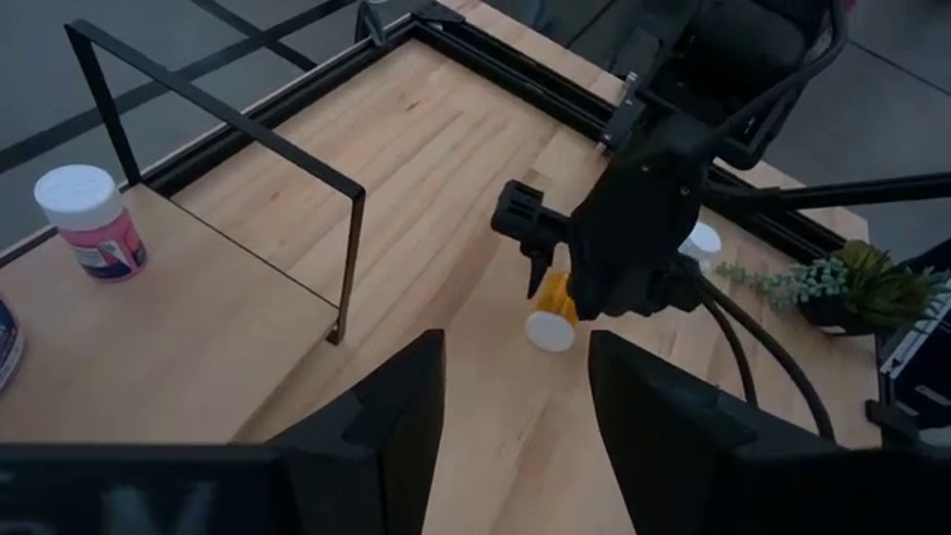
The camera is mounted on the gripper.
A robot must reject the incorrect claim about distance to the camera. Which does it reject: the ribbed white cap seen at [702, 245] is nearer or the bottle seen at [78, 193] is nearer?
(A) the bottle is nearer
(B) the ribbed white cap is nearer
-> (B)
From the camera's view, which side of the bottle seen at [78, 193] should you push, right or left, to slide it away from the ribbed white cap seen at [702, 245]?
(A) right
(B) left
-> (A)
Does the right side of the frame lie nearer to the ribbed white cap seen at [702, 245] than the left side does?
(A) yes
(B) no
-> (A)
If the bottle seen at [78, 193] is the target, which direction of camera turn would worsen the aim, left or right?
(A) right
(B) left
-> (A)
